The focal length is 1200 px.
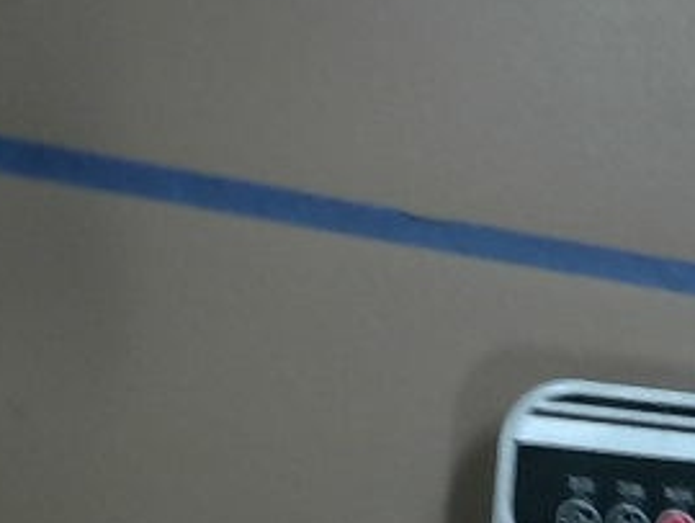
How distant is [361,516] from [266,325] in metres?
0.06

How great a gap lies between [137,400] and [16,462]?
36 mm

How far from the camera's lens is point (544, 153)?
36.1 cm

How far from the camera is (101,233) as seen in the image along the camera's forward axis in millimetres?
342

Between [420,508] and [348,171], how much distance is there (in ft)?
0.33

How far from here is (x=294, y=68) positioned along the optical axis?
0.36 meters

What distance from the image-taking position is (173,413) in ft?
1.10

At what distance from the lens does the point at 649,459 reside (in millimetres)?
333

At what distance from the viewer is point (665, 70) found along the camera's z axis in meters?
0.37

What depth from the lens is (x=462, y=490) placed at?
0.34 metres

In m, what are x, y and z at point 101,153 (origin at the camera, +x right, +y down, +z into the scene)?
(-0.068, -0.030, 0.347)

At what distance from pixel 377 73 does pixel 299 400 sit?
0.10 m

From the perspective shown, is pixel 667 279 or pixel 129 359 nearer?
pixel 129 359

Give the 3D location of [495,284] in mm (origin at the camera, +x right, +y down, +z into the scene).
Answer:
(44, 7, 353)

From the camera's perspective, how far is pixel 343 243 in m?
0.35

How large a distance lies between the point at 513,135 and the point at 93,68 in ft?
0.40

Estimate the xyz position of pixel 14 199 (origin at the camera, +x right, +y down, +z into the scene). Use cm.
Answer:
(-9.1, -1.6, 34.1)

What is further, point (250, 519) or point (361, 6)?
point (361, 6)

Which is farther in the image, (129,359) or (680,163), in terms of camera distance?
(680,163)

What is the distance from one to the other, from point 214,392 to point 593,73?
0.15 m

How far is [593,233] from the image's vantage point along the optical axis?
0.36m
